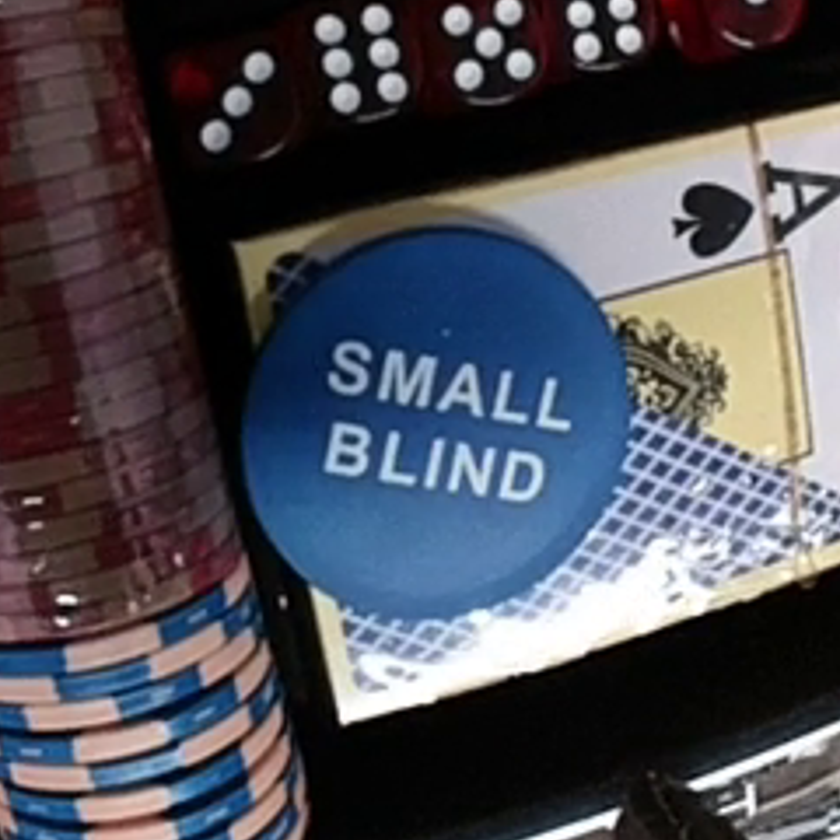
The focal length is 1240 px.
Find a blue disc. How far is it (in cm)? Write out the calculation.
Pixel: (439, 393)
Edge pixels: (435, 229), (435, 617)
Apparent span = 617 - 229 = 388 px
Physical span ≈ 4.8 cm
Distance = focal length · physical span / apparent span = 1240 · 4.8 / 388 = 15.3 cm
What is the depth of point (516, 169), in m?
0.150
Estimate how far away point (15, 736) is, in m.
0.130
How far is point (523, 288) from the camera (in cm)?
14.4
